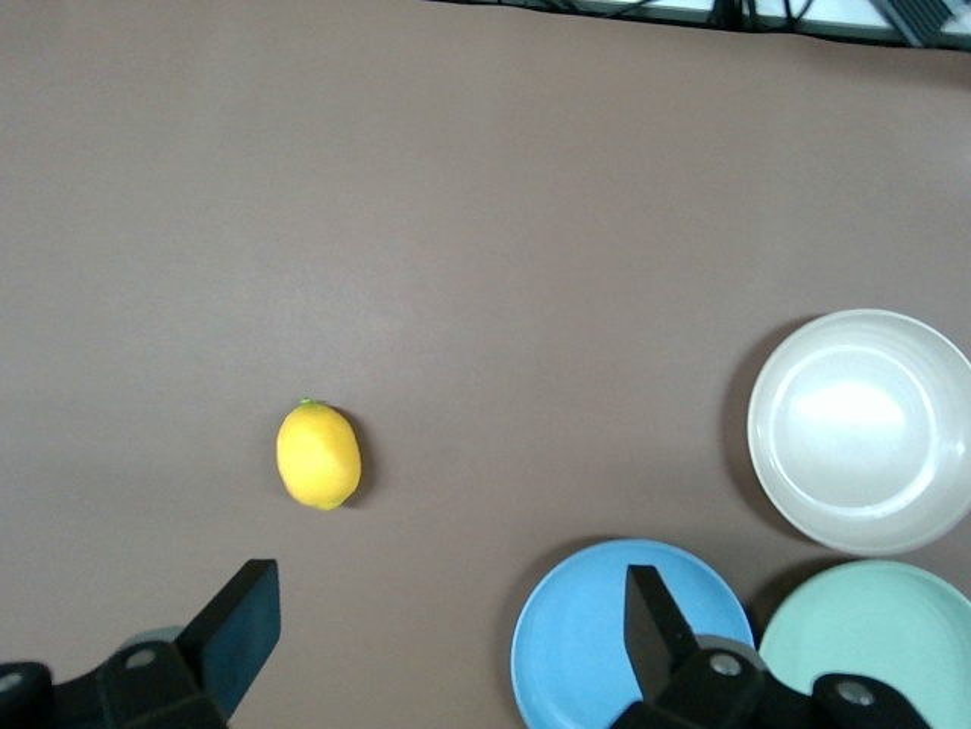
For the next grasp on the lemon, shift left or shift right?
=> left
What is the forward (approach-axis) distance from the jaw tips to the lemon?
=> around 27.2 cm
